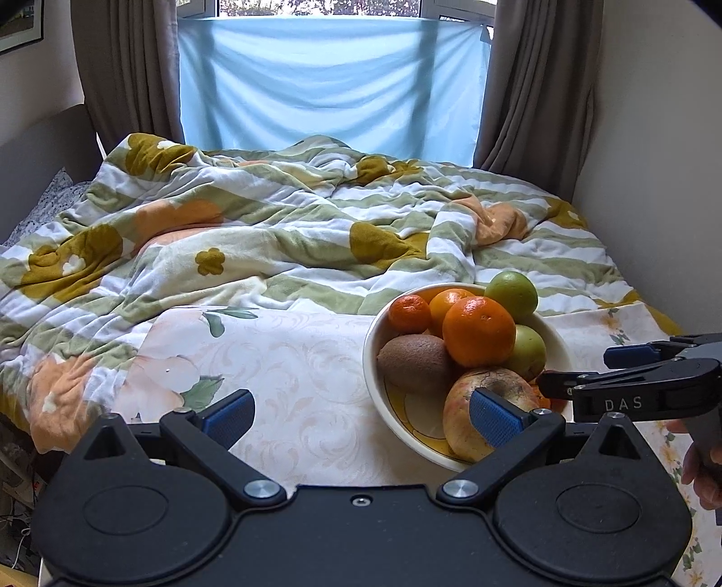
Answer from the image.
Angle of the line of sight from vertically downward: 49°
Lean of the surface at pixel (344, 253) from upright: 38°
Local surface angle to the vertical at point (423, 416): 88°
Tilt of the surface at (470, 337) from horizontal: 56°
